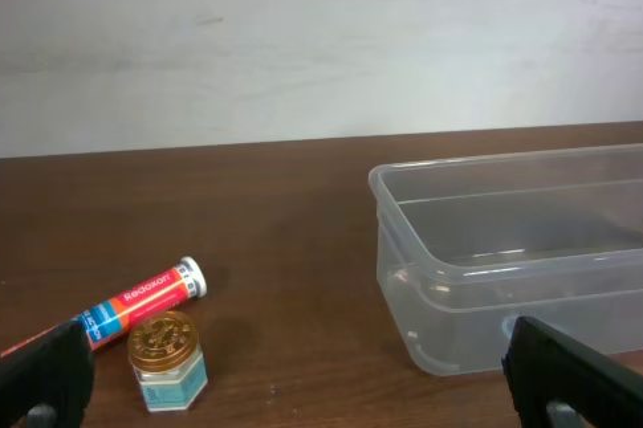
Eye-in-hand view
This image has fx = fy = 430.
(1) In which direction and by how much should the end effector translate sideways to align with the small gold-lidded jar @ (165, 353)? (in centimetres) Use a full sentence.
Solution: The sideways correction needed to align the end effector with the small gold-lidded jar @ (165, 353) is 7.8 centimetres left.
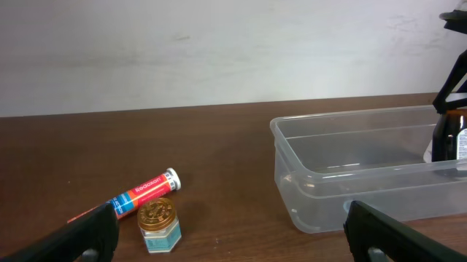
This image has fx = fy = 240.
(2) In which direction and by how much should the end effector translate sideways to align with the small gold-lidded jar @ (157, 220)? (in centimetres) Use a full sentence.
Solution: The sideways correction needed to align the end effector with the small gold-lidded jar @ (157, 220) is 7.8 centimetres left.
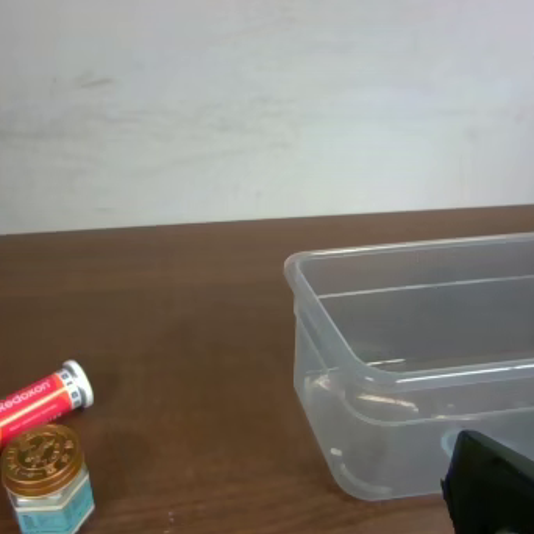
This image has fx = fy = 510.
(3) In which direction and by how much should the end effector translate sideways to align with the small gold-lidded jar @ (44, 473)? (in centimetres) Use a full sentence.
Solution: The sideways correction needed to align the end effector with the small gold-lidded jar @ (44, 473) is 7.8 centimetres left.
